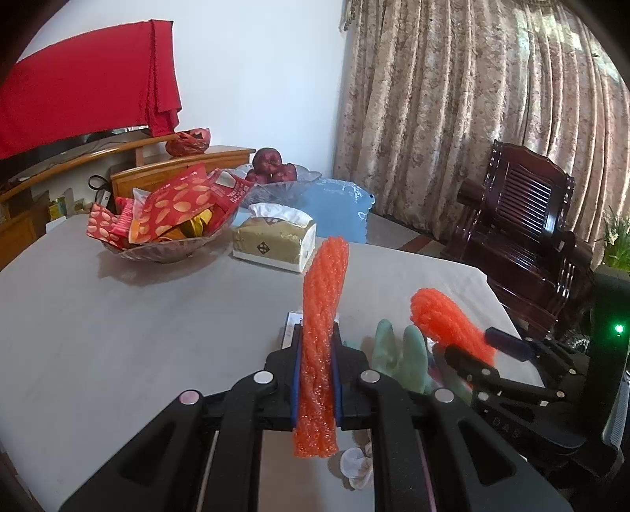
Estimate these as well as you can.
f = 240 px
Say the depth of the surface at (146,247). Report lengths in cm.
25.0 cm
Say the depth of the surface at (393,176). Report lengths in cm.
192.8 cm
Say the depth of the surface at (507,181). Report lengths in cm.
117.6 cm
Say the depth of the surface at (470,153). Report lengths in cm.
142.1 cm
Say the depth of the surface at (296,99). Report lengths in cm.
170.7 cm
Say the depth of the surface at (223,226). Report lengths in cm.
34.8 cm
